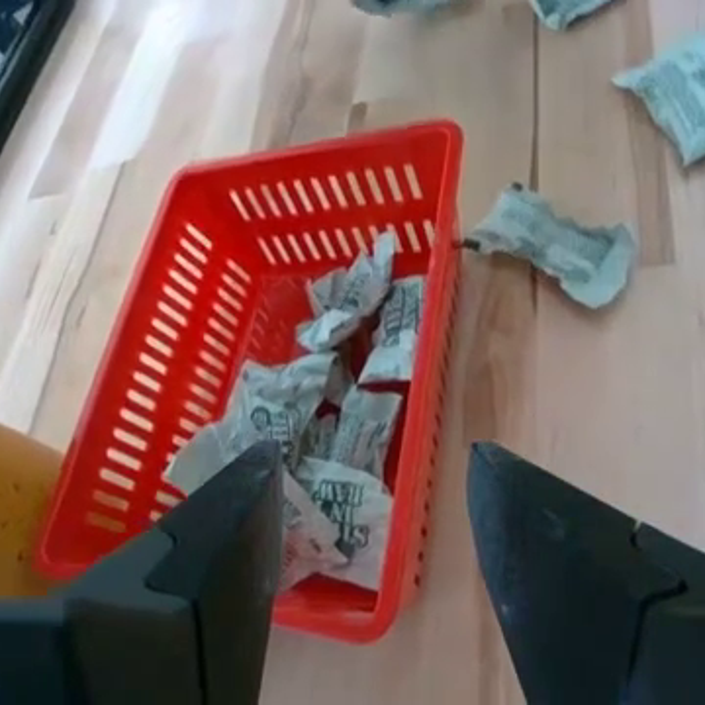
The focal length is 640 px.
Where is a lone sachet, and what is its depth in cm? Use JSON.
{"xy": [559, 245], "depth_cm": 21.6}
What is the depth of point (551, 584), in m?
0.076
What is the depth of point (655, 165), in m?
0.223
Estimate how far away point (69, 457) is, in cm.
19.6
